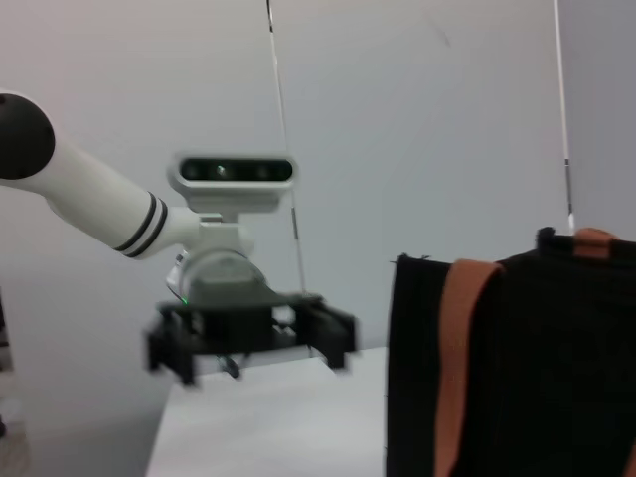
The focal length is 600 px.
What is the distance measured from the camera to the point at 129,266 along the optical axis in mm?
817

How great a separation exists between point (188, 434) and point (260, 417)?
77 millimetres

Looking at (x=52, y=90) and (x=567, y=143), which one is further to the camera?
(x=567, y=143)

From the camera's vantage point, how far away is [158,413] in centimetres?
83.3

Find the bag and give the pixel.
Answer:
(527, 369)

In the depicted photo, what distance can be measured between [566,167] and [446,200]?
7.47 inches

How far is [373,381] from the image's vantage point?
72.6 cm

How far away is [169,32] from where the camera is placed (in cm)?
80.6

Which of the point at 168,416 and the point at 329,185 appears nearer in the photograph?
the point at 168,416

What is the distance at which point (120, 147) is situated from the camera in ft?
2.648

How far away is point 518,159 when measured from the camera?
0.896 m

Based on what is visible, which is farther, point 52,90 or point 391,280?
point 391,280

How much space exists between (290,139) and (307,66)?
104 millimetres

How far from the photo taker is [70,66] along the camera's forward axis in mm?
790

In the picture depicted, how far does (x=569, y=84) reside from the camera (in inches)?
34.84

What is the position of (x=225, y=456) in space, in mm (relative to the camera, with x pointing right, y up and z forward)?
(-93, -203, 568)

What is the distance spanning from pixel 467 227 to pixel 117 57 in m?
0.541

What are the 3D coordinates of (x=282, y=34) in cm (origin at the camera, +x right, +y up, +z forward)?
(-5.8, 28.2, 82.9)
